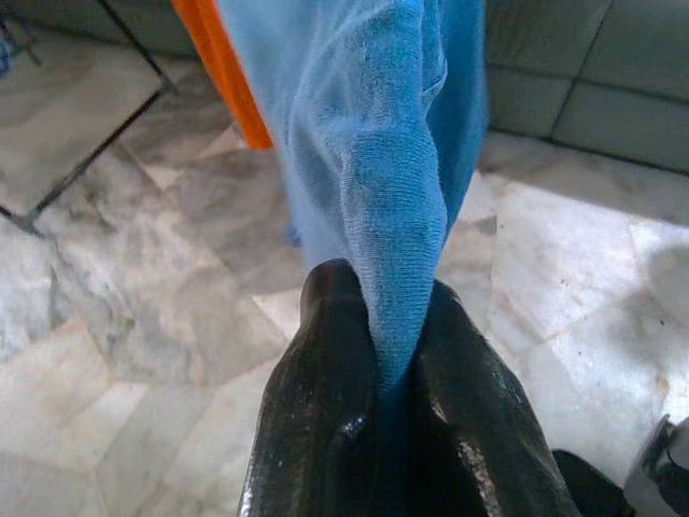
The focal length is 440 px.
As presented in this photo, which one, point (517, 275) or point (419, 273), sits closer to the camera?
point (419, 273)

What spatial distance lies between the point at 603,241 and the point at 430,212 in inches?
37.65

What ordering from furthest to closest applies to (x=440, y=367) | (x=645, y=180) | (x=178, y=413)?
1. (x=645, y=180)
2. (x=178, y=413)
3. (x=440, y=367)

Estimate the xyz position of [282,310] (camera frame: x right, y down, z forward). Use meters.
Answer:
(-0.127, 0.105, 0.849)

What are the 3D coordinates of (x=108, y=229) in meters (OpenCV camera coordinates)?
(-0.557, -0.062, 1.012)

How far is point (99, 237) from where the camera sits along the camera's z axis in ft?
3.29

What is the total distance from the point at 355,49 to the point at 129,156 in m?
1.22

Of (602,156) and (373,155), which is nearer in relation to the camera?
(373,155)

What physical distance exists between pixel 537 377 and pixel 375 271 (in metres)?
0.79

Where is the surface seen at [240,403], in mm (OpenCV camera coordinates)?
(-188, 257, 765)

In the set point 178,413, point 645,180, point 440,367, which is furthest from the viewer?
point 645,180

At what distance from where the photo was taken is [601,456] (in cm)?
67.7

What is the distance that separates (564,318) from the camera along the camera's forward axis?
0.81m

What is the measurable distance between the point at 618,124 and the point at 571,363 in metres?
0.48

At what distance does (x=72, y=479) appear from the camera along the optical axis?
0.74m

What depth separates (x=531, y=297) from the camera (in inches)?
32.81

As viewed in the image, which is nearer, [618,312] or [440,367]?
[440,367]

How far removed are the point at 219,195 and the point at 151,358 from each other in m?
0.40

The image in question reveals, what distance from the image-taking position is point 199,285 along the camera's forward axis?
901 millimetres

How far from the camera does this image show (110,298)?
0.91 meters

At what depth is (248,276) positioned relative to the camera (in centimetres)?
89.9

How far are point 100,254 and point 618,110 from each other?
1116 millimetres

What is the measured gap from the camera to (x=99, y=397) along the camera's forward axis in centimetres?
80.4
